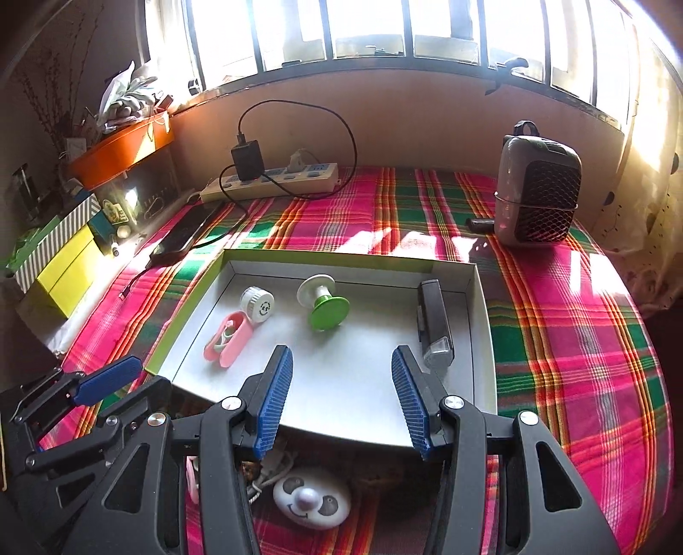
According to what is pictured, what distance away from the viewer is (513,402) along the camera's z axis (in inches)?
5.73

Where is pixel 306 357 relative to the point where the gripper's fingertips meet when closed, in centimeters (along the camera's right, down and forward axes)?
(-2.6, 1.8, 6.6)

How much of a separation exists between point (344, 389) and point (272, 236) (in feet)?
0.708

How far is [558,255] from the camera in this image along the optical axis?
0.818ft

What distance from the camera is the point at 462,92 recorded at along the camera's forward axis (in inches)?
12.92

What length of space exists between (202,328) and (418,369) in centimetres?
20.4

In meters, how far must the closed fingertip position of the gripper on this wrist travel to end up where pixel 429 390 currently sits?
0.055

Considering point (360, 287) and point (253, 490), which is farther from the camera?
point (360, 287)

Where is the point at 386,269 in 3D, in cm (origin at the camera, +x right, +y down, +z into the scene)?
(4.0, -1.4, 22.4)

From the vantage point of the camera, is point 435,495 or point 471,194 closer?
point 435,495

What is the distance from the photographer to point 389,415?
15.7 cm

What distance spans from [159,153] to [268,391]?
59.3 centimetres

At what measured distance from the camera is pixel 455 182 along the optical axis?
0.399 metres

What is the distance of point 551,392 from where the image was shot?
0.142 metres

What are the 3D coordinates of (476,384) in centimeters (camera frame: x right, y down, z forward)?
(9.6, 6.9, 15.8)

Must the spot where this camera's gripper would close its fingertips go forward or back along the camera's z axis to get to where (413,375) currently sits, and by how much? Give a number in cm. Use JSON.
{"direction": "back", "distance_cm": 3.6}

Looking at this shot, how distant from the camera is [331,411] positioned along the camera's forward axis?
0.163 metres

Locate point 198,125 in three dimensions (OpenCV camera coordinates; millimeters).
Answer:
(-311, -353, 437)

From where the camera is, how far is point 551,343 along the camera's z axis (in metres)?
0.172

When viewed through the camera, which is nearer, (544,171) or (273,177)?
(544,171)

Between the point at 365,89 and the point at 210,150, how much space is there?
35.4 cm

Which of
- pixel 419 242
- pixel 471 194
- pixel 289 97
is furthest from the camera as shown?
pixel 289 97

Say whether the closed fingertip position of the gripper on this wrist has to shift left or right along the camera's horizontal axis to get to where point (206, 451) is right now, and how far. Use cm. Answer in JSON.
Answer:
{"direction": "left", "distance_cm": 3.7}

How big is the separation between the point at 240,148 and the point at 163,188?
24.6 centimetres

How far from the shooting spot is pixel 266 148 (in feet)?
1.545

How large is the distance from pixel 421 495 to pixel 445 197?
1.227ft

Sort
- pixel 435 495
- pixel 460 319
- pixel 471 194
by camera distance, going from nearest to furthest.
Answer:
1. pixel 435 495
2. pixel 460 319
3. pixel 471 194
